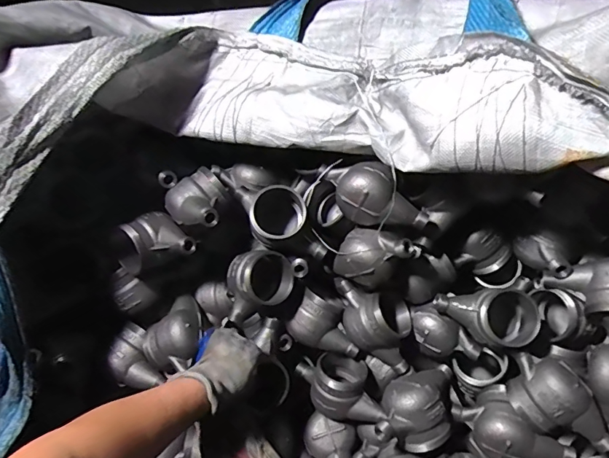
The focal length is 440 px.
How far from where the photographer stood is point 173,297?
0.728 metres

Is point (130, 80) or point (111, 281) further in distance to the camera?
point (111, 281)

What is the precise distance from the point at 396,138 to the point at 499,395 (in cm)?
39.6

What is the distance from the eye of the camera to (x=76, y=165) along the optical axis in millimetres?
608

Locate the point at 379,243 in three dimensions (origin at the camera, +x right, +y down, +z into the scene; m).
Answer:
(0.103, 0.021, 0.600)

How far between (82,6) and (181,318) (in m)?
0.474

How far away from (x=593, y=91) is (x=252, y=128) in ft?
1.285

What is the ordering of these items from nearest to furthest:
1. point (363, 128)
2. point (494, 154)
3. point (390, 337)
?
point (494, 154) < point (363, 128) < point (390, 337)

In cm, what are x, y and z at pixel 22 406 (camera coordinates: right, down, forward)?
(-34.4, 21.6, 53.2)

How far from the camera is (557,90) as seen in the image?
43.4 cm

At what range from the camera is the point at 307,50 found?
62.5cm

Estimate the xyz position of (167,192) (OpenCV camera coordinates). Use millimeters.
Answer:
(-201, -54, 640)

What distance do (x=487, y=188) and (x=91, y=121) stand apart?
21.31 inches

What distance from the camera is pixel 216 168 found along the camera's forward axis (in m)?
0.684

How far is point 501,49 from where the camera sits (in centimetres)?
45.4

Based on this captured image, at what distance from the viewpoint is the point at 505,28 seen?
1.530ft

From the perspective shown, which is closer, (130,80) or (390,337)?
(130,80)

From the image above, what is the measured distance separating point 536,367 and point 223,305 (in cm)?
47.2

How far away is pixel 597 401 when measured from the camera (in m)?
0.567

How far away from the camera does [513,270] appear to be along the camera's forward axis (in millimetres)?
693

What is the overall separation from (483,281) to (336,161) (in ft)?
1.035

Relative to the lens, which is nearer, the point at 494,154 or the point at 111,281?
the point at 494,154

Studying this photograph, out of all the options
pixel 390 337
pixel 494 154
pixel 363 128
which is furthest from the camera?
pixel 390 337
